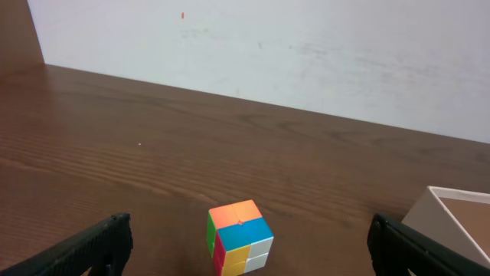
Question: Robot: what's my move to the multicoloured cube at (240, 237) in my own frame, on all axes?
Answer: 0.01 metres left; 0.11 metres down; 0.09 metres forward.

